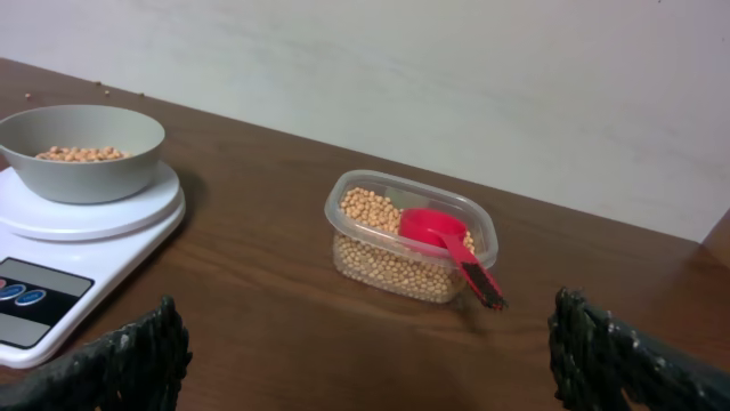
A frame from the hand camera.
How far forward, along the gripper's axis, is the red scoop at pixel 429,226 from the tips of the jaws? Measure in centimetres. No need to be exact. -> 24 centimetres
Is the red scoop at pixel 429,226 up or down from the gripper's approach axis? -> down
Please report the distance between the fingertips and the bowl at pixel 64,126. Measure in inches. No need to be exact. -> 15 inches
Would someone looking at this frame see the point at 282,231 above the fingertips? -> yes
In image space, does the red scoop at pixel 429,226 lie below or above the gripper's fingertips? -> above
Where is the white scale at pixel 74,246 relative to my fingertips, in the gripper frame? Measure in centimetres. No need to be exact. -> left by 23 centimetres; down by 8 centimetres; forward by 17 centimetres
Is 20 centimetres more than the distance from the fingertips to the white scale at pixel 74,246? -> no
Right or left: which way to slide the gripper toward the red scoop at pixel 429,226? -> right
